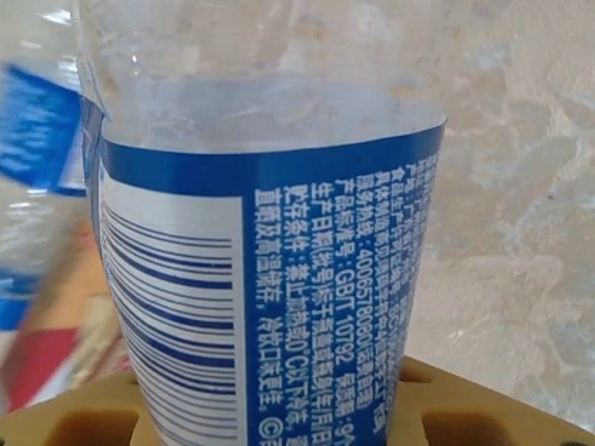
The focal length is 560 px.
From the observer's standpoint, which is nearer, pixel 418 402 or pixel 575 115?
pixel 418 402

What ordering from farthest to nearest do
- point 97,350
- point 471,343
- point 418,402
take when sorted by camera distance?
point 471,343
point 97,350
point 418,402

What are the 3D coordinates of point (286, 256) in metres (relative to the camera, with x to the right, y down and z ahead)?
(-0.001, 0.003, 0.051)

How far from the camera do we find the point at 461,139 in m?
0.22

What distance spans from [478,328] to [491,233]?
0.04m

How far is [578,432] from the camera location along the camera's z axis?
6.7 cm

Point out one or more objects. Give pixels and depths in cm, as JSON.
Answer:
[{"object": "blue label", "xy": [269, 263], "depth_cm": 5.1}]

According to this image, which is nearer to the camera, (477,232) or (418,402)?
(418,402)

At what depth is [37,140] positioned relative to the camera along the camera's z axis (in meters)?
0.21

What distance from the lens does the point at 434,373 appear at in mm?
82

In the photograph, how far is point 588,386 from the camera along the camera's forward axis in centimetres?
20.9

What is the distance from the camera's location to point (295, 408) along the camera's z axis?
0.06 meters

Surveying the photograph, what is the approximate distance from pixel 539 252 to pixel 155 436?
0.592 feet

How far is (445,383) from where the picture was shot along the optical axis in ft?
0.26

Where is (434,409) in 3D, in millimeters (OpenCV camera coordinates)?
(17, 23, 72)

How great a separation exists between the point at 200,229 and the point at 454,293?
18.6 centimetres

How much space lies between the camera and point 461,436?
70 millimetres
